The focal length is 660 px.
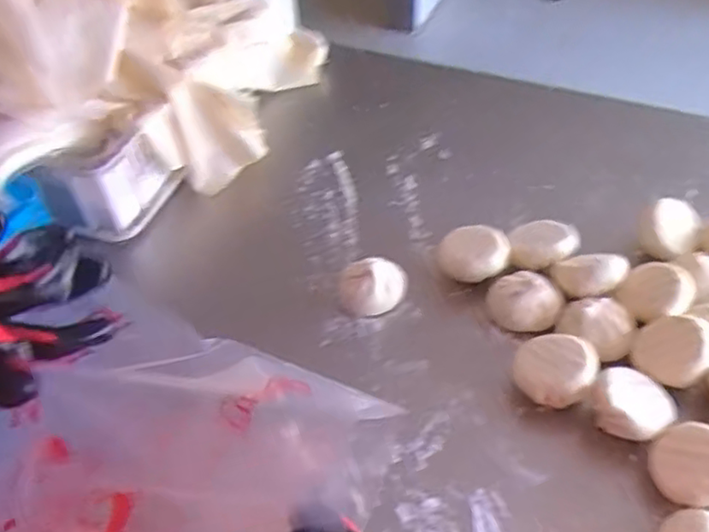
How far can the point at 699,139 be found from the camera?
90.9 cm

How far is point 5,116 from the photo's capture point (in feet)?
2.601

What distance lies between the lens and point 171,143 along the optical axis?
0.864m

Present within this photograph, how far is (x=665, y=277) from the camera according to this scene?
0.715 metres

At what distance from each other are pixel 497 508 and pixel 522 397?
0.401ft

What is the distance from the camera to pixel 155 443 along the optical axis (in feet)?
1.231

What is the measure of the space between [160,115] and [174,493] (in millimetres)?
580

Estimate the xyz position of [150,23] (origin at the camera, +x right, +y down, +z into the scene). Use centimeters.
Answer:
(-28.6, -34.0, 93.9)

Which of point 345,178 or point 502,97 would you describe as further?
point 502,97

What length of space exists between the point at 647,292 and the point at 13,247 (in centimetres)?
61.5

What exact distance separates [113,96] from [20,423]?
0.560 m

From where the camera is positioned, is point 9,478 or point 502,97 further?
point 502,97

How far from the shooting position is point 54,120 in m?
0.820

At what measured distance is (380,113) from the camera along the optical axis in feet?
3.351

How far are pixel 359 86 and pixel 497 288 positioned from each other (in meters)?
0.467

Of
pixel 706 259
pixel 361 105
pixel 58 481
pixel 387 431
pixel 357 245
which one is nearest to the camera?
pixel 58 481

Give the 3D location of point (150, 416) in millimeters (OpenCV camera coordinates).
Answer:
(-113, 84, 373)

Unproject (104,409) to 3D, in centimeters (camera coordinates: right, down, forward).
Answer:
(-14.2, 8.1, 38.2)

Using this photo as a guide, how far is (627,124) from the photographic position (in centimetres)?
95.0

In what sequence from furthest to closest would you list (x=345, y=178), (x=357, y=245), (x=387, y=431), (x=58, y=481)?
(x=345, y=178) → (x=357, y=245) → (x=387, y=431) → (x=58, y=481)

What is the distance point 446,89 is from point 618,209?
1.156 ft

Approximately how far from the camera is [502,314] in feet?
2.385

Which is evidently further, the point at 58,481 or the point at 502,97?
the point at 502,97
